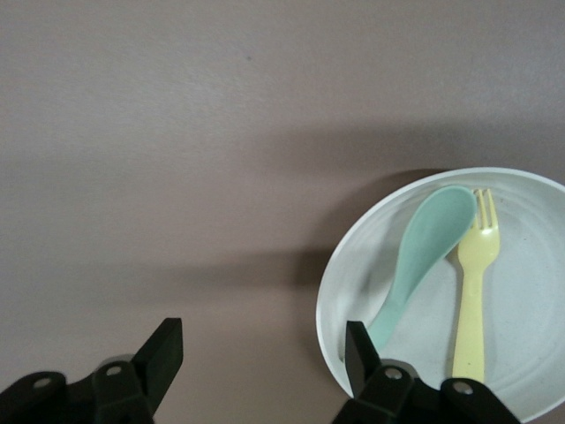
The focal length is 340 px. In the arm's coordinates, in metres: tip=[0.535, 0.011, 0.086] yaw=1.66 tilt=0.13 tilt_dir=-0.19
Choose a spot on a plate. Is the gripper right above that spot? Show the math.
Plate: at (524, 280)
Going straight down, the gripper lands at: (275, 273)
Error right in the image ≈ 0.181 m
Error up in the image ≈ -0.006 m
Image right, in the arm's axes = (cos(yaw), sin(yaw)) = (cos(1.66), sin(1.66)) = (-0.089, 0.996)
Image up, in the arm's axes = (-sin(yaw), cos(yaw)) = (-0.996, -0.089)
Move = error right × image right + error up × image up = 0.181 × (-0.089, 0.996) + (-0.006) × (-0.996, -0.089) = (-0.010, 0.181) m
Goal = tip + move = (0.535, 0.011) + (-0.010, 0.181) = (0.525, 0.192) m
Length of the move = √((-0.010)² + 0.181²) = 0.181 m
Lined up (within 0.02 m)? 0.181 ≥ 0.02, so no
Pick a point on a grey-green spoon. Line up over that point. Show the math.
Grey-green spoon: at (442, 220)
Going straight down, the gripper lands at: (275, 273)
Error right in the image ≈ 0.112 m
Error up in the image ≈ 0.043 m
Image right, in the arm's axes = (cos(yaw), sin(yaw)) = (cos(1.66), sin(1.66)) = (-0.089, 0.996)
Image up, in the arm's axes = (-sin(yaw), cos(yaw)) = (-0.996, -0.089)
Move = error right × image right + error up × image up = 0.112 × (-0.089, 0.996) + 0.043 × (-0.996, -0.089) = (-0.053, 0.108) m
Goal = tip + move = (0.535, 0.011) + (-0.053, 0.108) = (0.482, 0.119) m
Length of the move = √((-0.053)² + 0.108²) = 0.120 m
Lined up before moving (within 0.02 m)? 0.120 ≥ 0.02, so no
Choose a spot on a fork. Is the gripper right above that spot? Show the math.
Fork: at (479, 246)
Going straight down, the gripper lands at: (275, 273)
Error right in the image ≈ 0.140 m
Error up in the image ≈ 0.024 m
Image right, in the arm's axes = (cos(yaw), sin(yaw)) = (cos(1.66), sin(1.66)) = (-0.089, 0.996)
Image up, in the arm's axes = (-sin(yaw), cos(yaw)) = (-0.996, -0.089)
Move = error right × image right + error up × image up = 0.140 × (-0.089, 0.996) + 0.024 × (-0.996, -0.089) = (-0.036, 0.137) m
Goal = tip + move = (0.535, 0.011) + (-0.036, 0.137) = (0.499, 0.148) m
Length of the move = √((-0.036)² + 0.137²) = 0.142 m
Lined up (within 0.02 m)? 0.142 ≥ 0.02, so no
